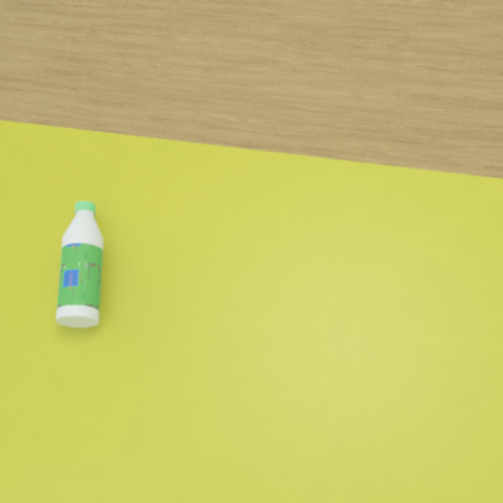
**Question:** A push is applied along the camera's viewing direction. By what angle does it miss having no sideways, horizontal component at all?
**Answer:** ~22 deg.

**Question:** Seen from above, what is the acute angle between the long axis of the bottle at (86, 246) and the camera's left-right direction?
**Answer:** ~89 deg.

